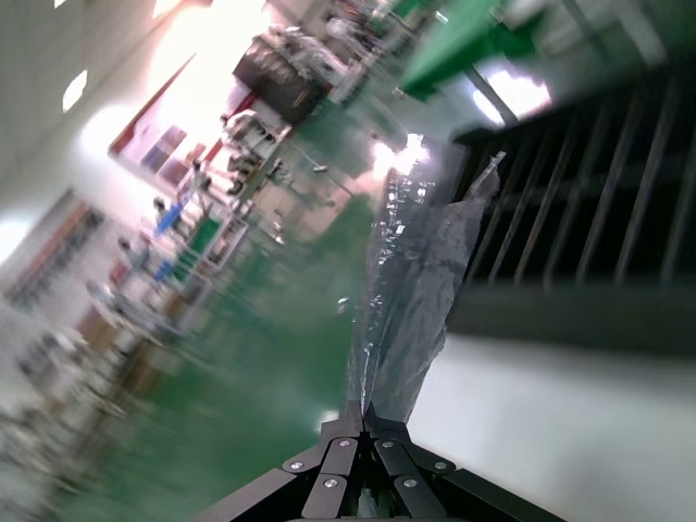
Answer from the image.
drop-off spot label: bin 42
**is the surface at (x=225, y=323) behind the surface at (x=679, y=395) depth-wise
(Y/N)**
Y

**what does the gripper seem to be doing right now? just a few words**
holding a clear plastic bag

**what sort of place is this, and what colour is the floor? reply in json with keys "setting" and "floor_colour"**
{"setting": "indoor workshop or lab", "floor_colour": "green"}

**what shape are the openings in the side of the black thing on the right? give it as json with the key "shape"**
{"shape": "long narrow slots"}

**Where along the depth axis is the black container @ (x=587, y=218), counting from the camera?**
0.49 meters or so.

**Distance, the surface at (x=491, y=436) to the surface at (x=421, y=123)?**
That's roughly 3.41 meters.

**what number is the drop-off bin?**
the drop-off bin is number 42.

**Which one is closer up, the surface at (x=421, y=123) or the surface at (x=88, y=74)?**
The surface at (x=421, y=123) is closest.

